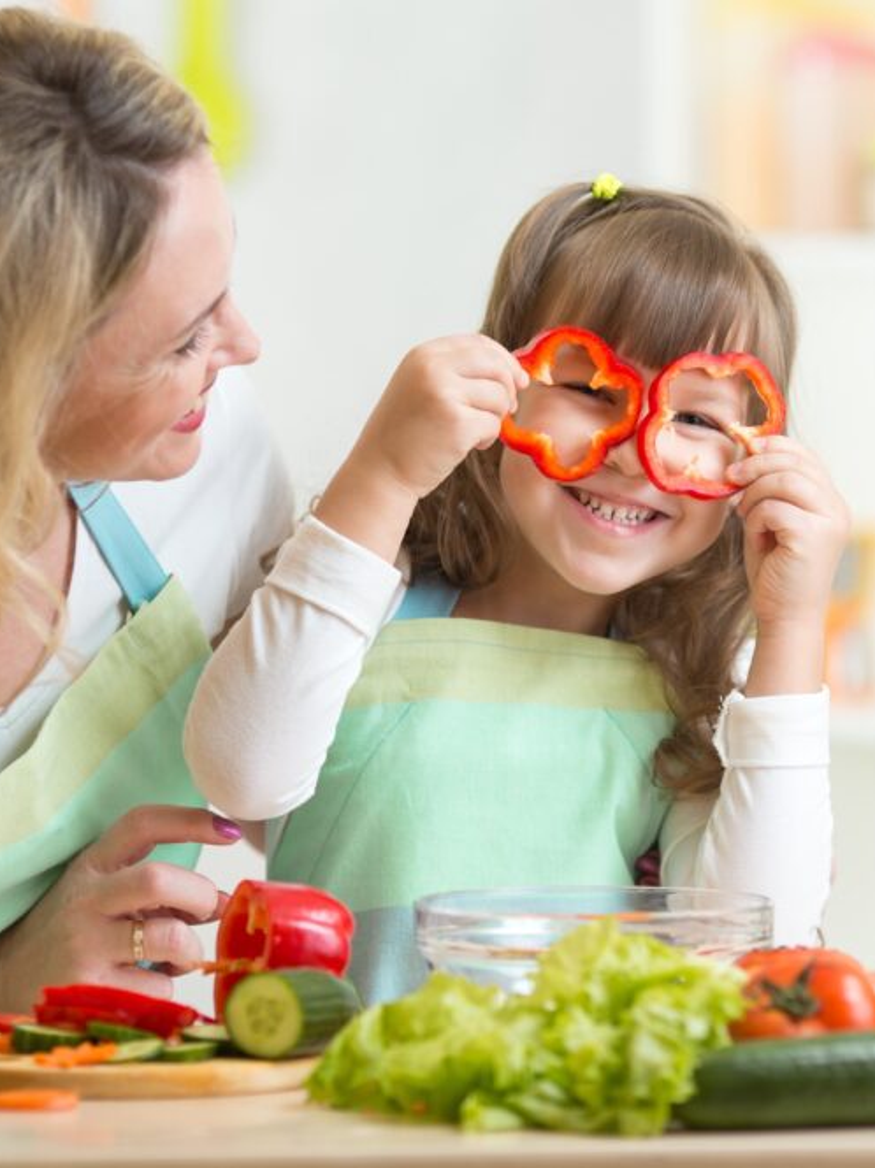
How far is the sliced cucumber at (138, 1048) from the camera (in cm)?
193.4
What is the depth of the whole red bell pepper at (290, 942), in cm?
203.0
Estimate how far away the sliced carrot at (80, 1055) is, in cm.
192.4
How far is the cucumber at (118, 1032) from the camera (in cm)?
196.9
